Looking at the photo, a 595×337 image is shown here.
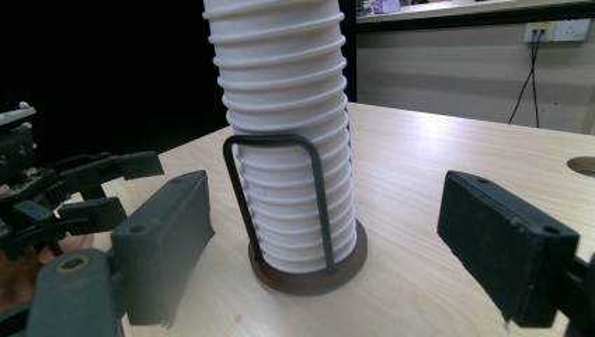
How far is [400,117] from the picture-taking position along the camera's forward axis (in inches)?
21.01

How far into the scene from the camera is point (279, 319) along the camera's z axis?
222 mm

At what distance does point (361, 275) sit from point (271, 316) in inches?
3.03

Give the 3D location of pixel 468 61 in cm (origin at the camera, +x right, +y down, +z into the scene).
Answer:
(74.5, -46.5, 131.9)

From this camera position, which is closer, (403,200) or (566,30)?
(403,200)

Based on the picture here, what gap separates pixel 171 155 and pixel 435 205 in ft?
1.441

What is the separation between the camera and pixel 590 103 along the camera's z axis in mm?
1087

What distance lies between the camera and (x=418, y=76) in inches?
59.53

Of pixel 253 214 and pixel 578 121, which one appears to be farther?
pixel 578 121

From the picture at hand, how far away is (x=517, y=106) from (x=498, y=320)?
53.50 inches

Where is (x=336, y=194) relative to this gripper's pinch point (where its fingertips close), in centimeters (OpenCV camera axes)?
(2.0, 1.3, 10.9)

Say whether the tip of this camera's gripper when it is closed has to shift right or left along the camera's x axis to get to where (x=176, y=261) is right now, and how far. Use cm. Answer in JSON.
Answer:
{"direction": "left", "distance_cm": 3.9}

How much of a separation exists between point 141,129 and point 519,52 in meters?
1.481

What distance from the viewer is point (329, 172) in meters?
0.210

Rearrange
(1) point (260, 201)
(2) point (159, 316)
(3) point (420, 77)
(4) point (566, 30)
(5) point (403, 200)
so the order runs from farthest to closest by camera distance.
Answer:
(3) point (420, 77), (4) point (566, 30), (5) point (403, 200), (1) point (260, 201), (2) point (159, 316)

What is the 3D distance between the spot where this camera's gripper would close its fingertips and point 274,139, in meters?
0.081

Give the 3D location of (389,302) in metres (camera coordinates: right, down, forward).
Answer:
(0.067, 0.098, 0.220)

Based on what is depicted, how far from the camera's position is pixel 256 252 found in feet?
0.846

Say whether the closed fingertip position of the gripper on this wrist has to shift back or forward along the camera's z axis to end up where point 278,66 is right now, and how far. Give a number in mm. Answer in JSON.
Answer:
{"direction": "forward", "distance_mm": 58}

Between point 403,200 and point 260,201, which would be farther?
point 403,200

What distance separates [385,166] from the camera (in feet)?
1.294

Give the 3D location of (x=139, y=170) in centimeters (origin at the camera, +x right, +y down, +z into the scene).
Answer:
(-14.7, 0.3, 28.3)

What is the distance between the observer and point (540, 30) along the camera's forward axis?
1.074m

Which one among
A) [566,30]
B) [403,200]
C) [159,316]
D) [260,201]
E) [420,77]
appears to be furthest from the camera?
[420,77]

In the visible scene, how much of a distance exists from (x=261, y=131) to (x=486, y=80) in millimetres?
1429

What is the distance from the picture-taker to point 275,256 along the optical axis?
0.240m

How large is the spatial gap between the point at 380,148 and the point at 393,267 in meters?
0.227
